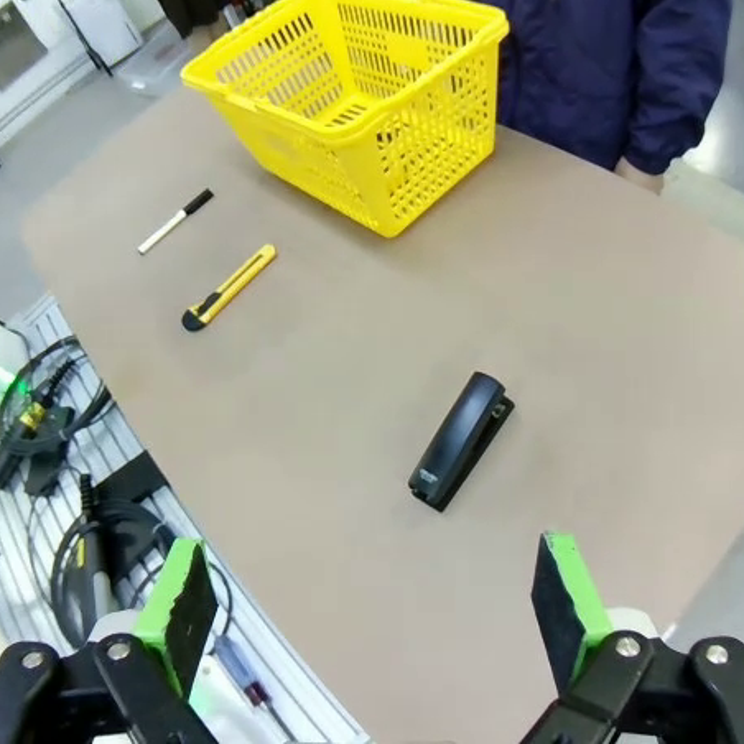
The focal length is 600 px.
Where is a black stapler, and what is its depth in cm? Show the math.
Pixel: (461, 438)
Opposite edges: (423, 502), (498, 382)
Span in the image = sqrt((498 - 423)^2 + (502 - 382)^2) = 142 px
Physical span ≈ 11.7 cm
Depth = focal length * physical span / span in the image = 600 * 11.7 / 142 = 49.4 cm
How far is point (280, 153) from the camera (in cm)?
68.9
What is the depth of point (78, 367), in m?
0.936
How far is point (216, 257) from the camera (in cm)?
75.6
